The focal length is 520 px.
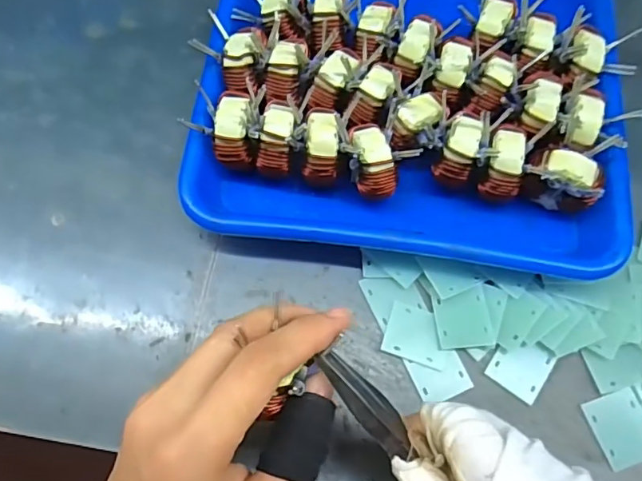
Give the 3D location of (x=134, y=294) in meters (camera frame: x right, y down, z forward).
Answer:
(-0.104, 0.030, 0.288)

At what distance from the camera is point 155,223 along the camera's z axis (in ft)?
0.995

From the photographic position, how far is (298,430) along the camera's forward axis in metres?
0.201

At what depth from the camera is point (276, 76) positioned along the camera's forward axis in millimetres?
303

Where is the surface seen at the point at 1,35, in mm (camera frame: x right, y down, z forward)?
(-212, -136, 343)

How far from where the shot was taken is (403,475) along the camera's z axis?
0.639 ft

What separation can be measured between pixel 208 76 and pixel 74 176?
100 millimetres

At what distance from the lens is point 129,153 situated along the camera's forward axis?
318 mm

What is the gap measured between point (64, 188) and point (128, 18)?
0.423 feet

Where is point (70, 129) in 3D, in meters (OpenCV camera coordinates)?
(-0.156, -0.069, 0.322)

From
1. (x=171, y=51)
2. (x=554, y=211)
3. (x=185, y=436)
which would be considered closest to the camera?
(x=185, y=436)

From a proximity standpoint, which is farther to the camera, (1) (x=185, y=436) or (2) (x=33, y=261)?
(2) (x=33, y=261)

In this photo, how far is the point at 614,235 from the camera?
11.32 inches

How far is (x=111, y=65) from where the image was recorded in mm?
339

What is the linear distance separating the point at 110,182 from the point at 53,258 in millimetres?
55

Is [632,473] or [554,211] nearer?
[632,473]

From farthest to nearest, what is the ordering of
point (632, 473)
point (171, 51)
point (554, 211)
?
1. point (171, 51)
2. point (554, 211)
3. point (632, 473)

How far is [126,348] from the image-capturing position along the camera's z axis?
27.7cm

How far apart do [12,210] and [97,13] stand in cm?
14.9

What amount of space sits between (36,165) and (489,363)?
11.32 inches

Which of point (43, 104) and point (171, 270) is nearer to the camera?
point (171, 270)

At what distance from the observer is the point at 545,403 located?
0.280 metres

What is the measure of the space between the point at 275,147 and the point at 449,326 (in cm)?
13.6
